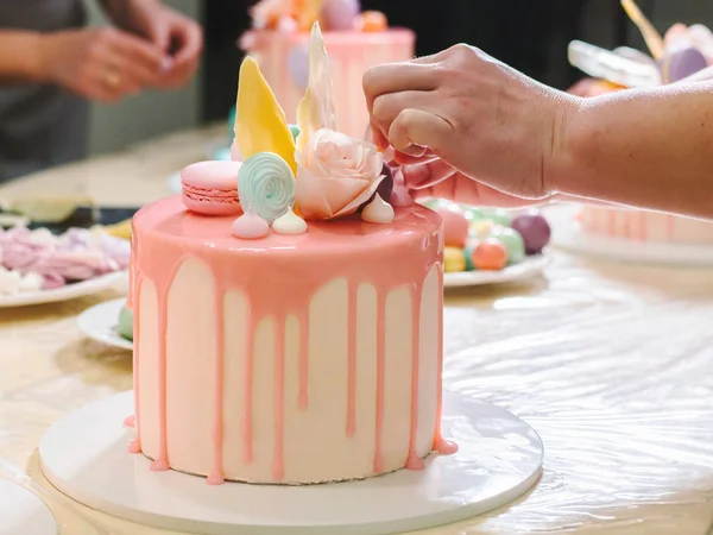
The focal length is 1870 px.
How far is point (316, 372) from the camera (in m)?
1.123
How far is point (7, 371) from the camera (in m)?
1.343
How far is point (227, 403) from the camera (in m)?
1.129
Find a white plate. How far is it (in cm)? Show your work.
Position in the image: (498, 276)
Edge pixels: (443, 284), (548, 263)
Span in the image = √((548 − 443)² + (284 − 263)²) = 107 px
True span ≈ 8.9 cm
Distance = focal length × true span ÷ span in the image = 1870 × 8.9 ÷ 107 = 155.5 cm
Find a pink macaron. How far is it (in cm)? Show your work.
Position in the image: (212, 188)
Edge pixels: (181, 178), (239, 199)
Span in the image = √((239 − 181)² + (199 − 178)²) = 62 px
True span ≈ 3.9 cm
Distance = focal length × true span ÷ span in the image = 1870 × 3.9 ÷ 62 = 117.6 cm
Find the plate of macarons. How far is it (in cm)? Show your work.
Position in the image: (491, 244)
Edge pixels: (445, 240), (544, 249)
Span in the image = √((544 − 445)² + (249 − 240)²) = 99 px
True span ≈ 8.5 cm
Distance = focal length × true span ÷ span in the image = 1870 × 8.5 ÷ 99 = 160.6 cm
